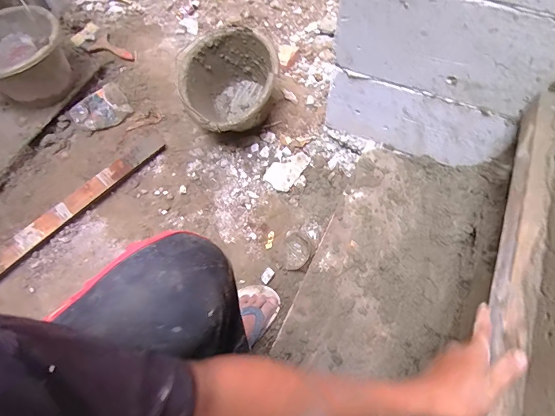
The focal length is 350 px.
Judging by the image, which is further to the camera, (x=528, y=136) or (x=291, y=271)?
(x=291, y=271)

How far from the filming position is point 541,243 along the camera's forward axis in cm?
46.4

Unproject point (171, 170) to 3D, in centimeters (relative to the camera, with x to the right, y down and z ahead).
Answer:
(-28.0, -10.0, 92.4)

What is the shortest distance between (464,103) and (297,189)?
401 mm

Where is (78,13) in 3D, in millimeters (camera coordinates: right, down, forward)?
(-627, -615, 1105)

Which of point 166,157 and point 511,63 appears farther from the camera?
point 166,157

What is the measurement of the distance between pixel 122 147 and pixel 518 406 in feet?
3.170

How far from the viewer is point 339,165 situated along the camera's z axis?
2.985ft

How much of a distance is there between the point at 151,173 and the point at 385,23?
64.6 cm

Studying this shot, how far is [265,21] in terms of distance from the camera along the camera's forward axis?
1136 millimetres

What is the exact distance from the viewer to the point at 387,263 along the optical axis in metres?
0.755

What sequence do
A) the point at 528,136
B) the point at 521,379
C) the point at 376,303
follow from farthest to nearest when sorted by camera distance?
the point at 376,303 → the point at 528,136 → the point at 521,379

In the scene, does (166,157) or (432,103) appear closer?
(432,103)

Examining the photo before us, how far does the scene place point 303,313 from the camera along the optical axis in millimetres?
716

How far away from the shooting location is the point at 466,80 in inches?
25.77

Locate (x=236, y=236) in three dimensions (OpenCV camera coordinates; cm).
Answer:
(-10.0, 6.8, 84.4)

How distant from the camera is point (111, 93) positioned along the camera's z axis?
95.7 centimetres

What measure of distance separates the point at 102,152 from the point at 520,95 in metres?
0.967

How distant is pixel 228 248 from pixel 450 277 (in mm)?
489

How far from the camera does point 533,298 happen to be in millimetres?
431

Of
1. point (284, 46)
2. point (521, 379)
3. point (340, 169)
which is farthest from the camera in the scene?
point (284, 46)

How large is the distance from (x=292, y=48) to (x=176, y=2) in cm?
44.0

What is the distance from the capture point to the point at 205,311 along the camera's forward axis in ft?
1.038
